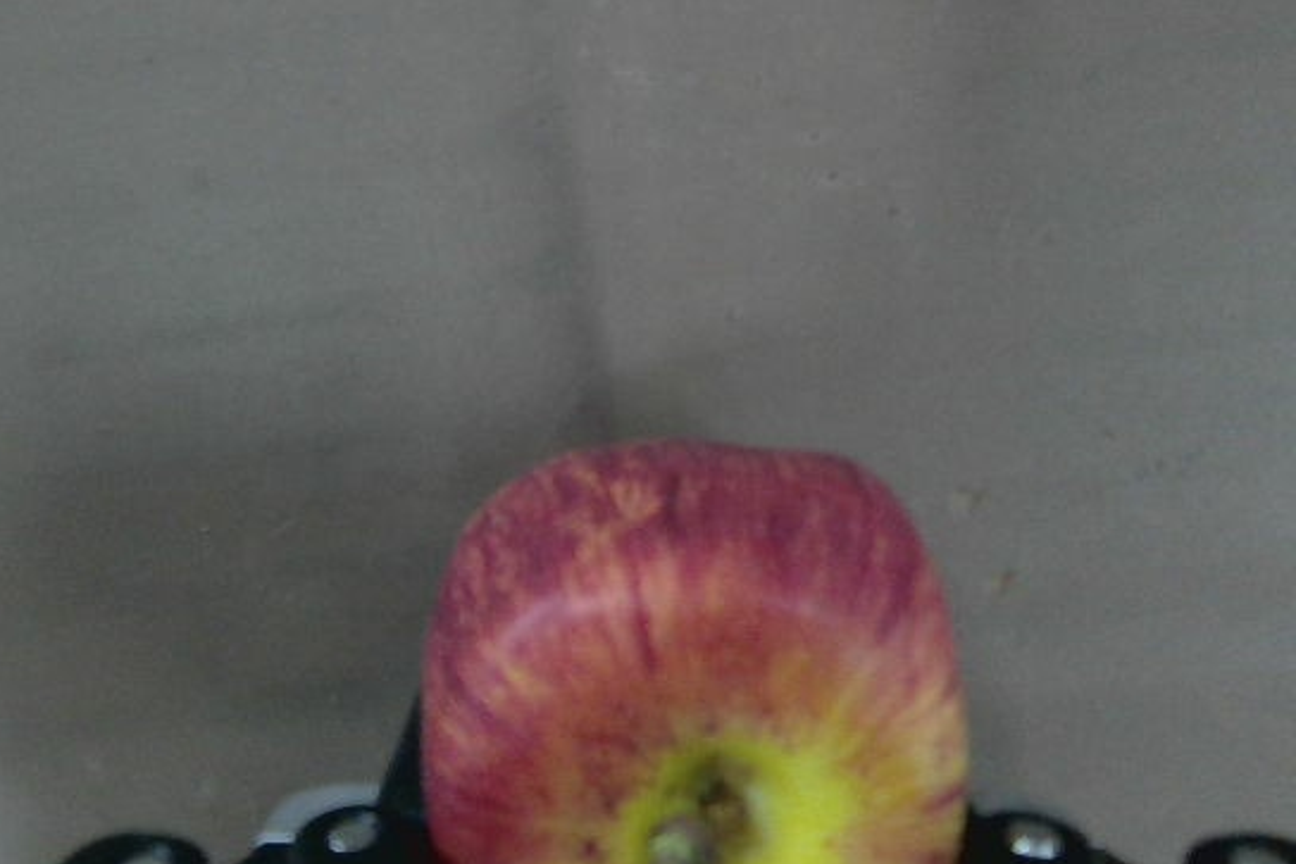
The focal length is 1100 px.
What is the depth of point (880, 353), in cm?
14.2
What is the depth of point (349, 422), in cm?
14.4
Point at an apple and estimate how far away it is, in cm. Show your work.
Location: (694, 727)
Edges: (422, 693), (961, 693)
Apparent size = 961 − 422 = 539 px
True size ≈ 5.3 cm
Depth = focal length × true size ÷ apparent size = 1100 × 5.3 ÷ 539 = 10.8 cm
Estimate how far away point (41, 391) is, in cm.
14.4
